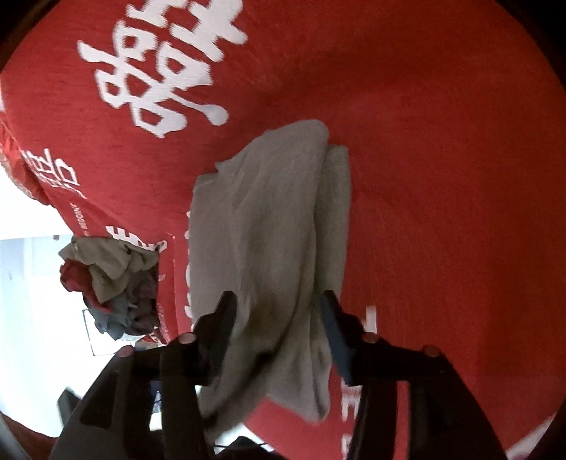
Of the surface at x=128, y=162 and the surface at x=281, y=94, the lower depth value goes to the surface at x=281, y=94.
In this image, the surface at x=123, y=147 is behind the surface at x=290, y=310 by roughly 9 centimetres.
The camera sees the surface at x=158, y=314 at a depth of 87 centimetres.
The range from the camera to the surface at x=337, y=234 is 14 centimetres.
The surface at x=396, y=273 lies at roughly 12 centimetres from the camera.
